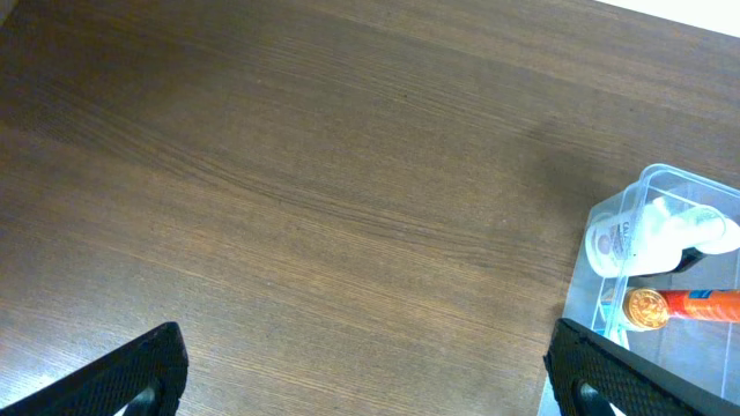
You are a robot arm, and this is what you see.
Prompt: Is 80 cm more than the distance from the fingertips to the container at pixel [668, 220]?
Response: Yes

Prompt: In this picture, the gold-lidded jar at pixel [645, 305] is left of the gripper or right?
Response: Right

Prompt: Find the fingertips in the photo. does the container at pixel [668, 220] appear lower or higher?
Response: Higher

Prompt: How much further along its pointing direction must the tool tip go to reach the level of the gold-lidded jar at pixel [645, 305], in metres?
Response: ~0.216 m

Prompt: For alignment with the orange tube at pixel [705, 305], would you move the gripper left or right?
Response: Right

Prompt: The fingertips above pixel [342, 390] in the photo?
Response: Yes

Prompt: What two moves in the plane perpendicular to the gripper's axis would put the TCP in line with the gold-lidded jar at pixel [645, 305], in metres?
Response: 0.270 m to the right, 0.174 m down

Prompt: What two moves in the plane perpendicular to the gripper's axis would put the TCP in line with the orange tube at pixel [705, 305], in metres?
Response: 0.300 m to the right, 0.152 m down

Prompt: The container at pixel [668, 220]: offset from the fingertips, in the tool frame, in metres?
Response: 0.263 m to the right, 0.081 m down, 0.221 m forward

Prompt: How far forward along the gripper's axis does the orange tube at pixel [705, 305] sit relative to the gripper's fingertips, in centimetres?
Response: ~19.1 cm

